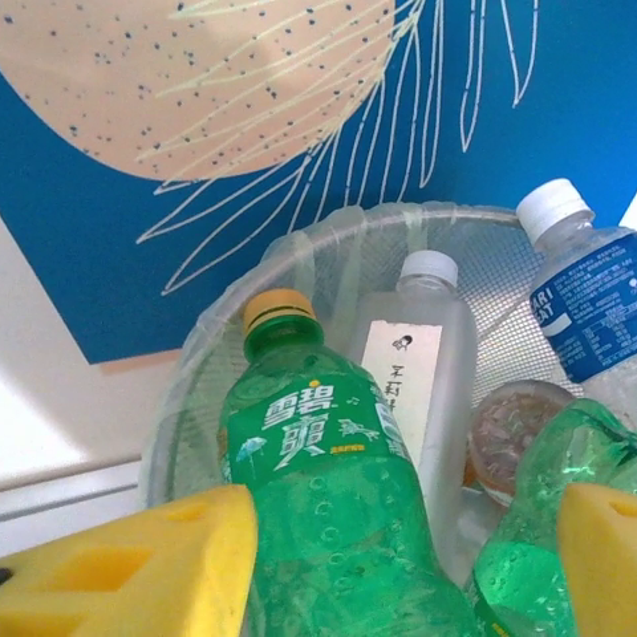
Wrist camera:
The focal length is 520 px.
Determine the displacement, expressed in the gripper frame, that brings the fingertips to the green bottle at <516, 589>. (in cm)
=> Estimate: 3.6 cm right, 7.6 cm down and 4.1 cm forward.
Is the blue label at <623, 299> rightward of where the gripper currently is? Reply YES or NO.
=> YES
How far forward is the blue label at <623, 299>, measured from the fingertips along where the gripper points, in cm?
=> 12.5 cm in the pointing direction.
